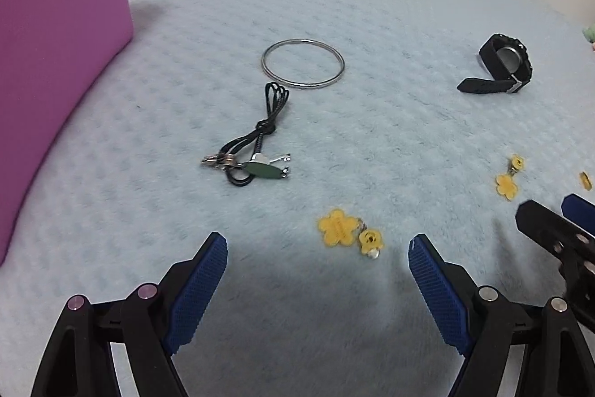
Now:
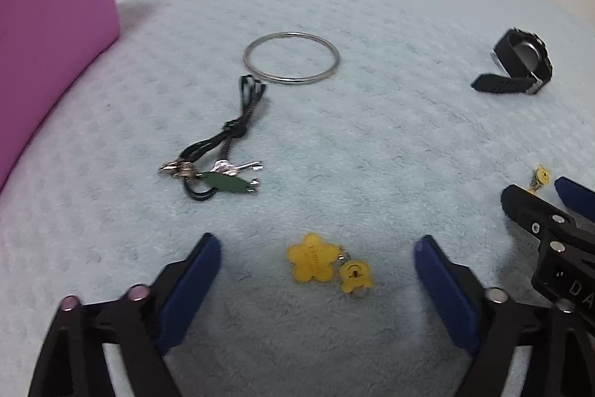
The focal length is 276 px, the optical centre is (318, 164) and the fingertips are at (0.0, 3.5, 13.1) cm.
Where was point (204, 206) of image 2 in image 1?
[243, 189]
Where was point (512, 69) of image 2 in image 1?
[495, 71]
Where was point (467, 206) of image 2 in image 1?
[454, 186]
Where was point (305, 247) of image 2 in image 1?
[332, 218]
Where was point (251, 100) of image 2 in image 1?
[277, 103]
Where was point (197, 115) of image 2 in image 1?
[229, 116]
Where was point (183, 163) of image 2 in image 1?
[226, 155]
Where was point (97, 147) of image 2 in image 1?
[135, 144]
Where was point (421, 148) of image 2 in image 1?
[415, 141]
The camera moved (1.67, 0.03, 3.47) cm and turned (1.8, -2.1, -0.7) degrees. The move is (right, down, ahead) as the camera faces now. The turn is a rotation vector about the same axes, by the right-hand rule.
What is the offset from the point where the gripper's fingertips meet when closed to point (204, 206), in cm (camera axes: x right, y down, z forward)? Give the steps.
In image 1: (243, 189)
Lens distortion: too large to triangulate
Estimated depth: about 11.7 cm
Right of the camera: about -5.2 cm
Down from the camera: about 1.9 cm
Offset = (right, down, depth) - fingertips = (-5.2, 1.9, 11.7) - (0.0, 3.5, 13.1) = (-5.2, -1.6, -1.4) cm
Would closing now pinch that exact spot? no
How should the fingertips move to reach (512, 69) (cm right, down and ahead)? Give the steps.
In image 1: (495, 71)
Lens distortion: too large to triangulate
Estimated depth: about 20.4 cm
Right of the camera: about 18.6 cm
Down from the camera: about -9.1 cm
Offset = (right, down, depth) - fingertips = (18.6, -9.1, 20.4) - (0.0, 3.5, 13.1) = (18.6, -12.6, 7.3) cm
Would closing now pinch that exact spot? no
